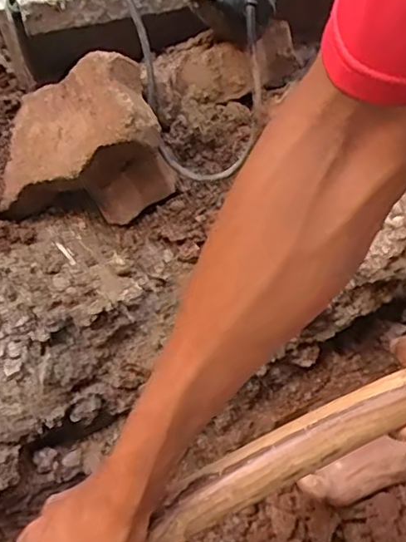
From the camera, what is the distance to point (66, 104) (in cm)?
61.9

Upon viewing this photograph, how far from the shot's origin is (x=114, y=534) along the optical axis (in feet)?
1.215

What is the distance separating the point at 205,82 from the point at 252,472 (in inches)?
17.81

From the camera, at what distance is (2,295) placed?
2.108 ft

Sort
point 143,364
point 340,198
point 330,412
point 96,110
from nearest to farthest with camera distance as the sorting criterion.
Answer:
point 340,198 < point 330,412 < point 96,110 < point 143,364

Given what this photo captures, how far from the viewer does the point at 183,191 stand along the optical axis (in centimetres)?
69.0

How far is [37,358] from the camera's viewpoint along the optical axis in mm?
655

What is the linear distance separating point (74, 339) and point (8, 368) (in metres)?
0.081

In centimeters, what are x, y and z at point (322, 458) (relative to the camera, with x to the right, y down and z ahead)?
(7.8, 12.3, 38.5)

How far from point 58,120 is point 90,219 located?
12.7cm

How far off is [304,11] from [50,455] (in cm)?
64.0

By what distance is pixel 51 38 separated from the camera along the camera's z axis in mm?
666

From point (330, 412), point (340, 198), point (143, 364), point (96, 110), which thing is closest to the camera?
point (340, 198)

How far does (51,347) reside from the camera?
0.652m

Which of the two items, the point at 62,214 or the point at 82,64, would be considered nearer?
the point at 82,64

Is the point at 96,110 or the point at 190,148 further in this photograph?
the point at 190,148

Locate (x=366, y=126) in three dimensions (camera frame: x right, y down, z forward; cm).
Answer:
(7.9, -6.9, 27.7)

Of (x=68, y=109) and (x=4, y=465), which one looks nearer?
(x=68, y=109)

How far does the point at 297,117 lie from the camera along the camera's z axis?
28.6 centimetres

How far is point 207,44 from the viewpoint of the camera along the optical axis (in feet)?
2.211

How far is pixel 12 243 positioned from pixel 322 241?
0.455m

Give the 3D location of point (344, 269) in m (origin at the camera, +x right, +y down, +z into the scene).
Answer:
(0.077, -0.001, 0.316)

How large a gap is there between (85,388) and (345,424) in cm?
38.1
